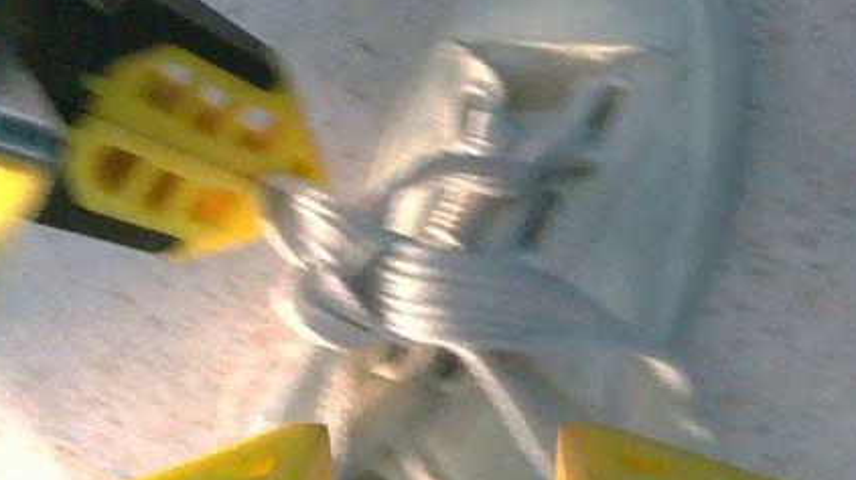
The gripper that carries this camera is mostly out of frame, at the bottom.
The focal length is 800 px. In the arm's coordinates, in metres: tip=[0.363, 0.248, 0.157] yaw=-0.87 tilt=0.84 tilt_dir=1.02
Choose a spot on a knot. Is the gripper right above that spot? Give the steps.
Knot: at (390, 286)
Going straight down, the gripper lands at: (615, 448)
Gap right in the picture ≈ -0.028 m
Gap up in the picture ≈ 0.032 m
Picture right, in the arm's axes = (cos(yaw), sin(yaw)) = (cos(-0.87), sin(-0.87)) = (0.645, -0.764)
Picture up, in the arm's axes = (-sin(yaw), cos(yaw)) = (0.764, 0.645)
Move = gap right × picture right + gap up × picture up = -0.028 × (0.645, -0.764) + 0.032 × (0.764, 0.645) = (0.006, 0.042) m
New position = tip + move = (0.363, 0.248) + (0.006, 0.042) = (0.369, 0.290) m
Distance to move = √(0.006² + 0.042²) = 0.042 m
Lined up (within 0.02 m)? 0.042 ≥ 0.02, so no
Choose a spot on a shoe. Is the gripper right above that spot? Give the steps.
Shoe: at (591, 142)
Going straight down, the gripper lands at: (615, 448)
Gap right in the picture ≈ 0.007 m (measured parallel to the ground, though from here the point appears left of the landing spot)
Gap up in the picture ≈ 0.071 m
Picture right, in the arm's axes = (cos(yaw), sin(yaw)) = (cos(-0.87), sin(-0.87)) = (0.645, -0.764)
Picture up, in the arm's axes = (-sin(yaw), cos(yaw)) = (0.764, 0.645)
Move = gap right × picture right + gap up × picture up = 0.007 × (0.645, -0.764) + 0.071 × (0.764, 0.645) = (0.059, 0.040) m
New position = tip + move = (0.363, 0.248) + (0.059, 0.040) = (0.422, 0.288) m
Distance to move = √(0.059² + 0.040²) = 0.071 m
Lined up (within 0.02 m)? 0.071 ≥ 0.02, so no
